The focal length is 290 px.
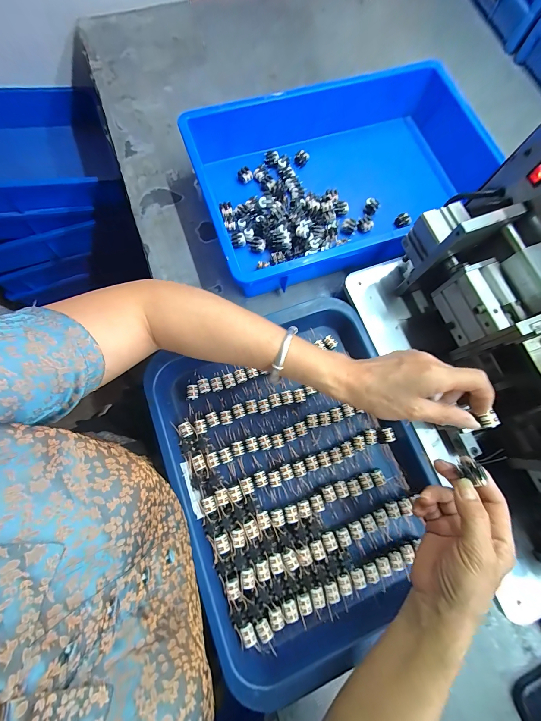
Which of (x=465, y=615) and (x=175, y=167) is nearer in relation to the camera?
(x=465, y=615)

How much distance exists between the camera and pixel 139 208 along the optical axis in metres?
0.47

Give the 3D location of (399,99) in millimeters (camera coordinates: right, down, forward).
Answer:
(207, -419, 466)

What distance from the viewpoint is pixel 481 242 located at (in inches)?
12.08

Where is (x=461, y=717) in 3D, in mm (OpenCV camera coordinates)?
(212, 396, 322)

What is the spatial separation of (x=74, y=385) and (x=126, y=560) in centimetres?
12.7

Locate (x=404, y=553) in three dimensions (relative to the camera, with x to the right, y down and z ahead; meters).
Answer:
(0.156, 0.226, 0.339)

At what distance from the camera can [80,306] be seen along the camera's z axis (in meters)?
0.23

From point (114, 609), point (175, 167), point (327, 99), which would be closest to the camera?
point (114, 609)

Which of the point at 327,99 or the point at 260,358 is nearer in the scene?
the point at 260,358

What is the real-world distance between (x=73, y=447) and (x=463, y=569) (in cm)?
30.9

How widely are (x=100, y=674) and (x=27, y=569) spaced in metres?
0.08

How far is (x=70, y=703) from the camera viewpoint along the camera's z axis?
0.14 m

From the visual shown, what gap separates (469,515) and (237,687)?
27.3 centimetres

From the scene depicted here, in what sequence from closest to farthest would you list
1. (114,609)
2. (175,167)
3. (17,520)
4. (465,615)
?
(17,520) < (114,609) < (465,615) < (175,167)

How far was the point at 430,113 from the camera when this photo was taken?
1.578 ft

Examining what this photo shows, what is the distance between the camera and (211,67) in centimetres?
56.2

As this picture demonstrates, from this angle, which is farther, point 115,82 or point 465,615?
point 115,82

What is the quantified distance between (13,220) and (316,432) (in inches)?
31.54

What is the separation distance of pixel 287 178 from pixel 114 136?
1.047 ft

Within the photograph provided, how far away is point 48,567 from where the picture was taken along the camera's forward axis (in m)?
0.16

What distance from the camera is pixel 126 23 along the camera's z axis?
590mm

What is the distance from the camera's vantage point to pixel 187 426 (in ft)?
1.18
